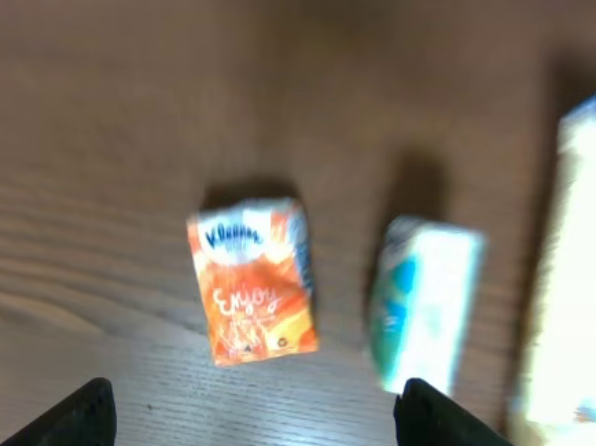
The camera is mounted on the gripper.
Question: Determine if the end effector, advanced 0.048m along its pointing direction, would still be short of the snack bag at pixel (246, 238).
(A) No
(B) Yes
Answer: B

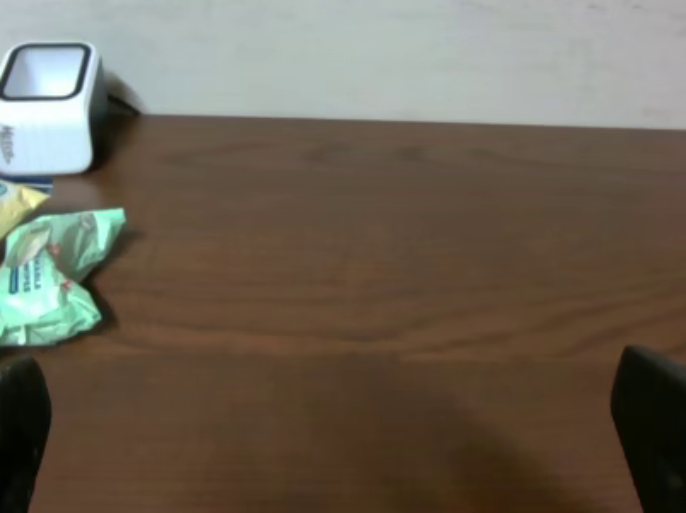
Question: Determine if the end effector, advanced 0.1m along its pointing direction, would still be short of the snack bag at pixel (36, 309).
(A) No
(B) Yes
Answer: B

